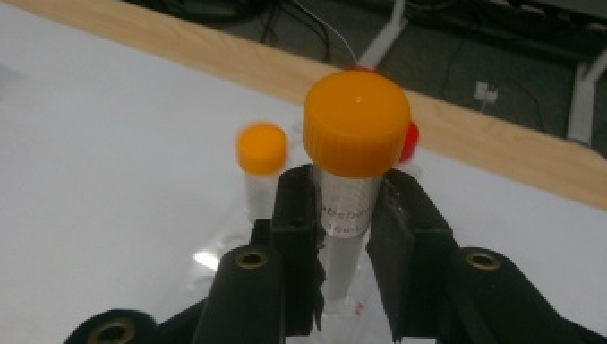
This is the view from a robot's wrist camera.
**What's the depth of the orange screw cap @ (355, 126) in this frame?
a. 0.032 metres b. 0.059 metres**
b

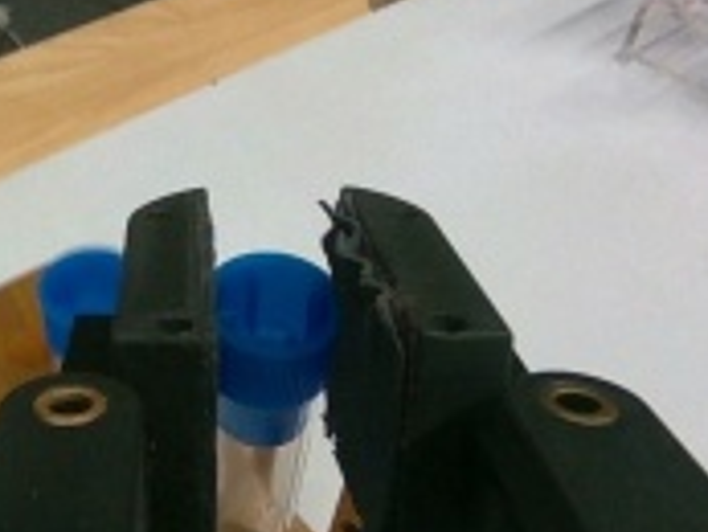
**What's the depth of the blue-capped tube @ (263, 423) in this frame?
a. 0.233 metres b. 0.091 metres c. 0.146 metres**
b

